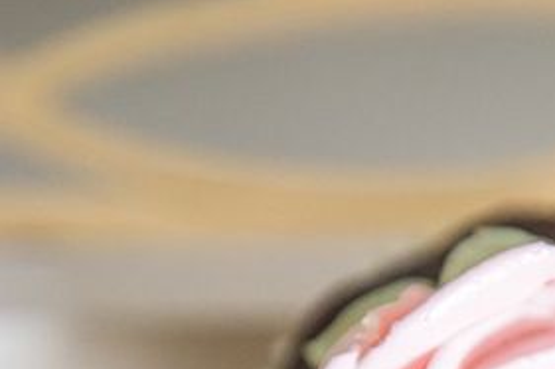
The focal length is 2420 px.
Question: i need the depth for the green frosting leaf at 354,318
Report lengths in millimeters.
Answer: 257

